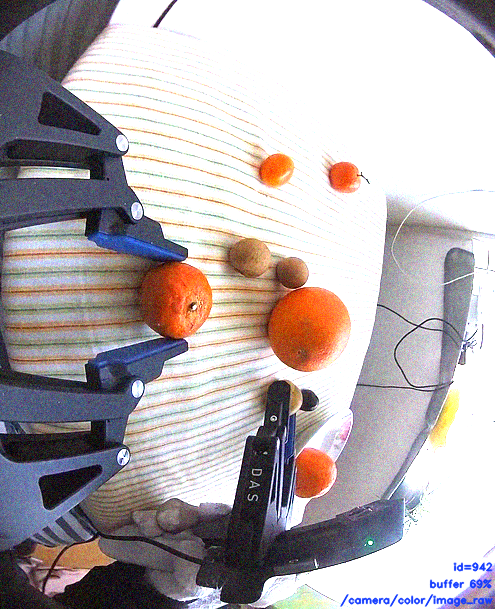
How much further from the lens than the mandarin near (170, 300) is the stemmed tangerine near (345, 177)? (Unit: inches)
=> 4.1
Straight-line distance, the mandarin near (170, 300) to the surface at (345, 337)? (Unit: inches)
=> 4.8
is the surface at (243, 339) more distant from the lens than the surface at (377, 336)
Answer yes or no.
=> No.
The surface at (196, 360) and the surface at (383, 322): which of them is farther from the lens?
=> surface at (383, 322)
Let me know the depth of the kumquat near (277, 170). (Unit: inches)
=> 5.8
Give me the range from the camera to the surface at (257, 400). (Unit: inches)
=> 7.7
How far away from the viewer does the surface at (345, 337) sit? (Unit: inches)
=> 6.1
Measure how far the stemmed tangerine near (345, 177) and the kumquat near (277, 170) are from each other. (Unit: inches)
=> 4.2
